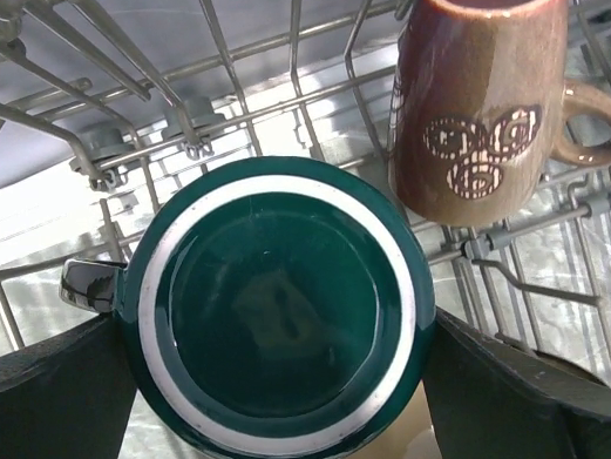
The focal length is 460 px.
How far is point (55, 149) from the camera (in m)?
0.225
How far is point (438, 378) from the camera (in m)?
0.125
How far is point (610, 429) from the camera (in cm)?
5.5
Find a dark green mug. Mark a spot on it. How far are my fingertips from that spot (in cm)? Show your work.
Where the fingertips would meet: pixel (281, 312), depth ≈ 14.9 cm
Dark green mug: pixel (271, 302), depth ≈ 13.0 cm
Forward = object depth - fingertip depth = 13.0 - 14.9 = -1.9 cm
Right of the fingertips ≈ -0.2 cm
Down from the fingertips ≈ -0.5 cm
Straight-line distance = √(forward² + right² + down²) = √((-1.9)² + (-0.2)² + (-0.5)²) = 2.0 cm
